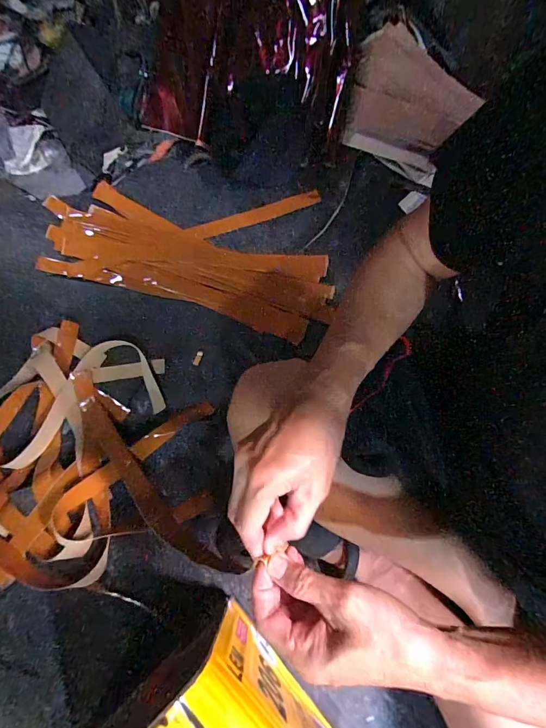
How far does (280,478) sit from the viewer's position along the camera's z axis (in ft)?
0.862

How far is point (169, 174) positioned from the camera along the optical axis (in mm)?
731

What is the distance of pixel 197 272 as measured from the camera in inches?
25.96

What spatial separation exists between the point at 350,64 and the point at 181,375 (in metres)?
0.636

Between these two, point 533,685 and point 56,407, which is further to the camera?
point 56,407

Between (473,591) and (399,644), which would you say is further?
(473,591)

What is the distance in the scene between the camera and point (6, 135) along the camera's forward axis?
75.9 centimetres

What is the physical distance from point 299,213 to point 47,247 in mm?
467

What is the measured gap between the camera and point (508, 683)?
241mm

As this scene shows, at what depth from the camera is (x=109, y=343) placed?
2.018ft

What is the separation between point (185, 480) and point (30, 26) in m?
1.021

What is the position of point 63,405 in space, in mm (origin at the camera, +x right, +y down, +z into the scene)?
(-326, 65, 571)

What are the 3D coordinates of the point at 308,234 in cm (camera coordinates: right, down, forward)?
(6.5, -24.1, 68.0)

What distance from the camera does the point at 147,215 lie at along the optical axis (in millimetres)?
675

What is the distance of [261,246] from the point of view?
67.5 cm

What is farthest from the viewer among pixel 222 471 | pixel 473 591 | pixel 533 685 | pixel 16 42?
pixel 16 42

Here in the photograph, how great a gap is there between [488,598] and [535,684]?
0.577 ft

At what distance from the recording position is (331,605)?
0.262 meters

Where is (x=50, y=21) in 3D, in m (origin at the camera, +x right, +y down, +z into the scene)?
(-0.481, -0.741, 0.792)

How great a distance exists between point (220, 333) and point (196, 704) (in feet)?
1.565

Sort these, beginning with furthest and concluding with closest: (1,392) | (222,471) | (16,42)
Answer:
(16,42) → (1,392) → (222,471)

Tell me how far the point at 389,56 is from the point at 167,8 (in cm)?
46.3
